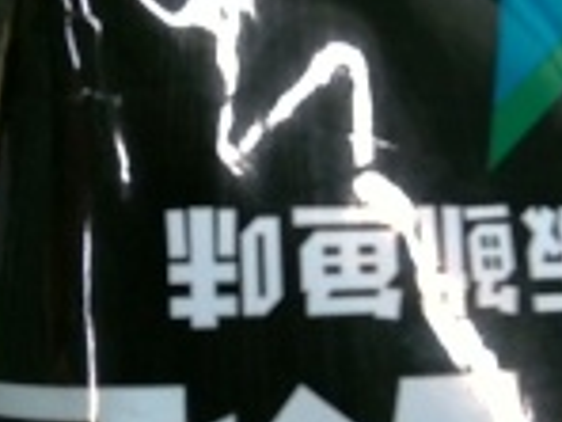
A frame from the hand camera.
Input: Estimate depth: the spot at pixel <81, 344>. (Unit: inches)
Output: approximately 2.3 in
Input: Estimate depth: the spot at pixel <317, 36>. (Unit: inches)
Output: approximately 2.5 in
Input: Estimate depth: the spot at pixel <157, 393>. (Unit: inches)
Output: approximately 2.3 in
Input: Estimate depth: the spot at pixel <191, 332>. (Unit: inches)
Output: approximately 2.4 in
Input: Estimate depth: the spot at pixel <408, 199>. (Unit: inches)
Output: approximately 2.5 in
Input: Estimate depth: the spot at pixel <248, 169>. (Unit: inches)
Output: approximately 2.4 in
